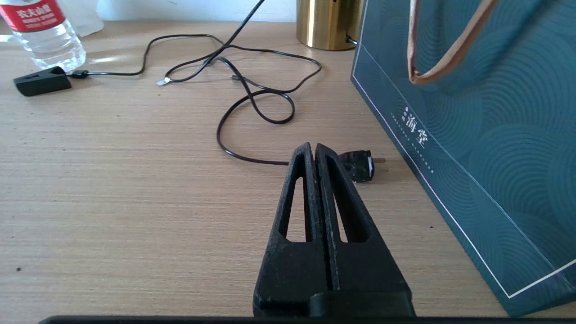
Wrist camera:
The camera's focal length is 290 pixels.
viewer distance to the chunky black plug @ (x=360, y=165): 11.1 in
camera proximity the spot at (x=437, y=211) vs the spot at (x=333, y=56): the spot at (x=437, y=211)
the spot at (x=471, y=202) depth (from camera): 8.8 in
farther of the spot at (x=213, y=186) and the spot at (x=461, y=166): the spot at (x=213, y=186)
